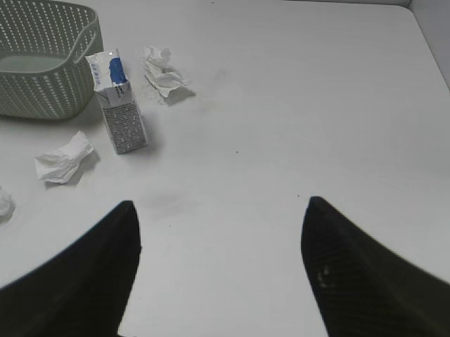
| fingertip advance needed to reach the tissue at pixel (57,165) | 271 millimetres |
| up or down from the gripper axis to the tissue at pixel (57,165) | down |
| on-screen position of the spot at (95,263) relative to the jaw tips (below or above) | below |
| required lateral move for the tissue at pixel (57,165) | left |
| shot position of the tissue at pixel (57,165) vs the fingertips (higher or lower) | higher |
